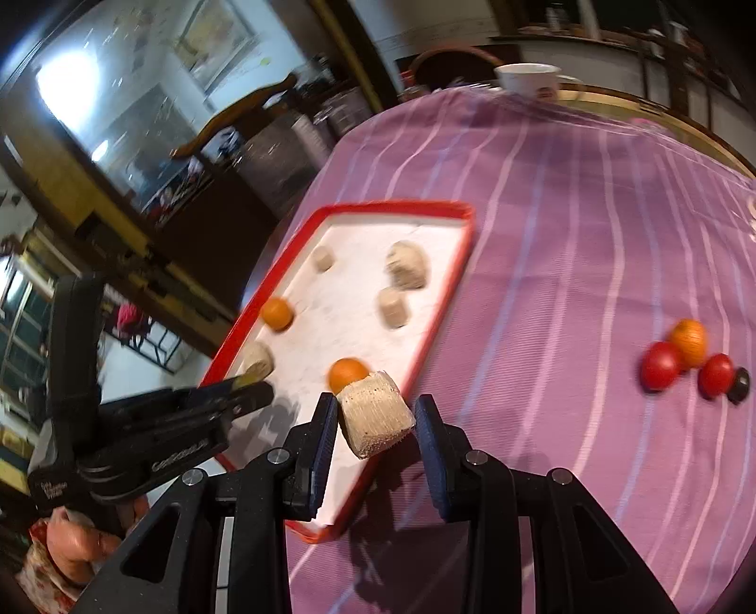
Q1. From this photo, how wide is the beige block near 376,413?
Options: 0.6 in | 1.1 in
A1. 1.1 in

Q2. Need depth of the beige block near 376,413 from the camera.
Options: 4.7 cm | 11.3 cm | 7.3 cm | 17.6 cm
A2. 11.3 cm

